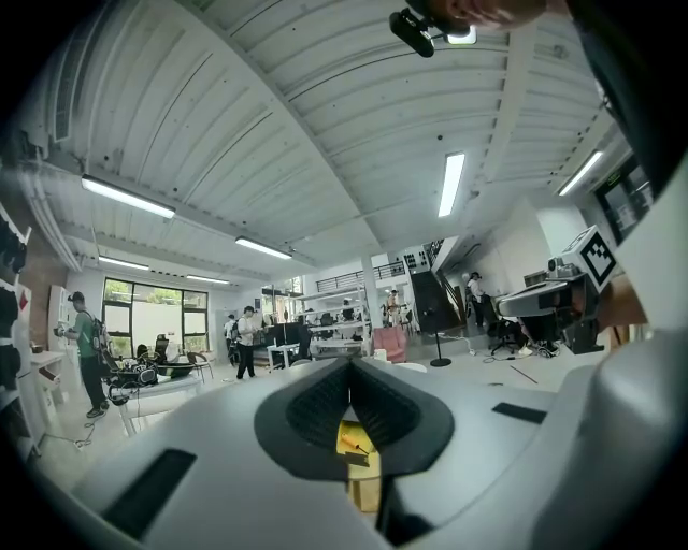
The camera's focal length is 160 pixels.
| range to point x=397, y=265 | 6.21 meters. |
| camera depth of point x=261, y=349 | 5.59 meters. |
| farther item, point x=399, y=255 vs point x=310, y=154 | Point x=399, y=255. |
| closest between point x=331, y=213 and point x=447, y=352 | Point x=331, y=213. |
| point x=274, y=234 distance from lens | 2.96 meters. |
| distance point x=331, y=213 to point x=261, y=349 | 5.79 meters. |
